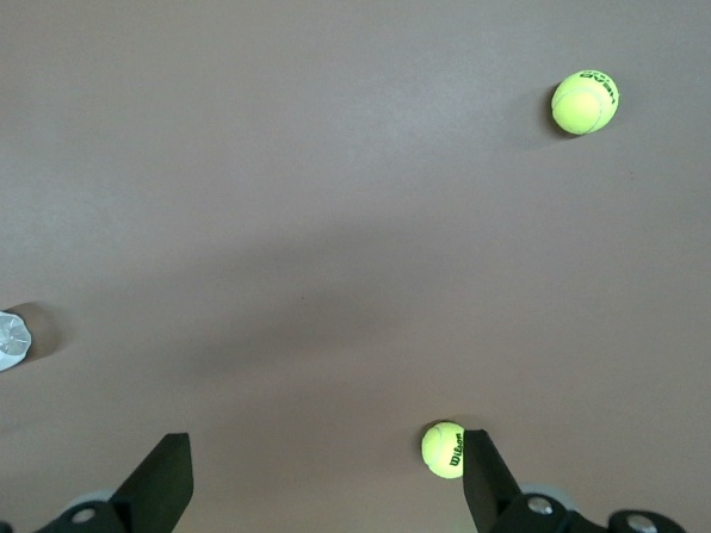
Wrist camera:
From where this photo was taken, how far away is the surface at (316, 81) in cm? Format: JSON -> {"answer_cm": 54.1}
How far does the camera sit from the surface at (72, 51) in cm? Format: JSON -> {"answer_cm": 53.9}
need distance the surface at (164, 355) to the surface at (535, 303)
Measure in cm. Format: JSON -> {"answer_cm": 49.6}
Please report the distance between the lens and the surface at (535, 277). Measure in cm. Format: JSON -> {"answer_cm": 58.6}
For this image, determine the depth of the surface at (535, 303). Measure in cm. Format: JSON -> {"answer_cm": 59.4}
What's the range from the camera to the surface at (645, 328) in cm? Format: JSON -> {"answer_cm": 59.8}
